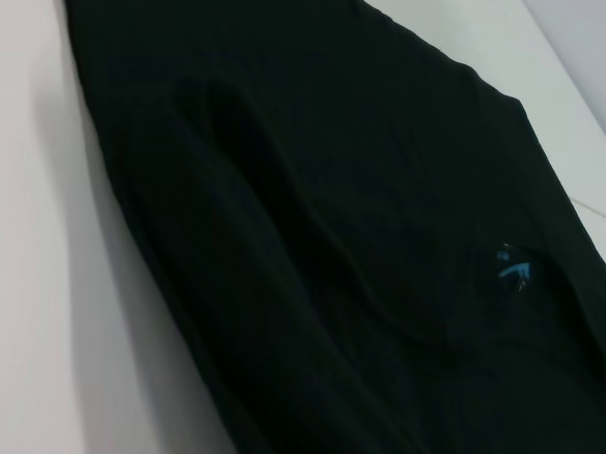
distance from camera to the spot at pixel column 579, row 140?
Roughly 813 mm.
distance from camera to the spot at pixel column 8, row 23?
Roughly 237 mm.
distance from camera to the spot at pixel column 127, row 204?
Roughly 227 mm.
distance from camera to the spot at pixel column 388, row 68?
Roughly 472 mm.
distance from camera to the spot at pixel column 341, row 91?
Roughly 404 mm.
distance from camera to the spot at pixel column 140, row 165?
Roughly 233 mm.
